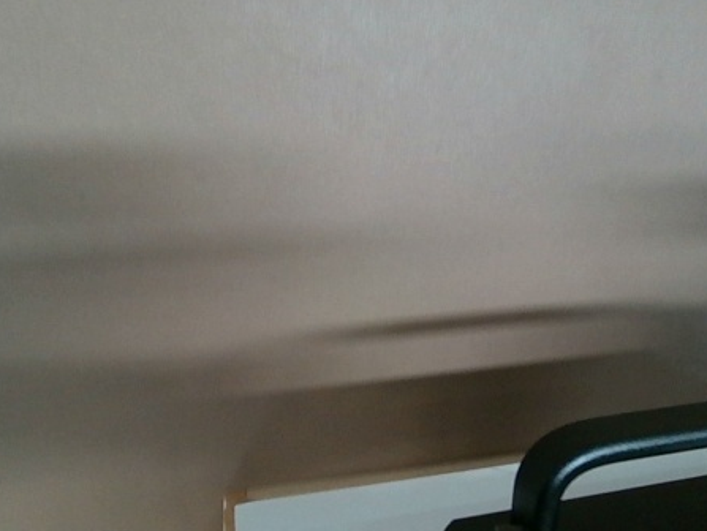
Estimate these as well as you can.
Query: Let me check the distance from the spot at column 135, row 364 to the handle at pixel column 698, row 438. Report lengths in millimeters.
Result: Around 232 mm, point to point.
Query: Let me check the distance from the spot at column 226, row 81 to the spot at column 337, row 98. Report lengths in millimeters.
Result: Around 48 mm, point to point.
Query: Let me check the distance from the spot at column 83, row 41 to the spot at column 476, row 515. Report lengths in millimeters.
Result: Around 251 mm, point to point.
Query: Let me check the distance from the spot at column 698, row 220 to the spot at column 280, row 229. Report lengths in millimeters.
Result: Around 224 mm, point to point.
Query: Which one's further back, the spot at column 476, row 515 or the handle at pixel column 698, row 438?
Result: The spot at column 476, row 515 is deeper.
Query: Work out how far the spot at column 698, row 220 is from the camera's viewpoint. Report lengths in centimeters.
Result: The camera is 33.0 cm from the spot at column 698, row 220.
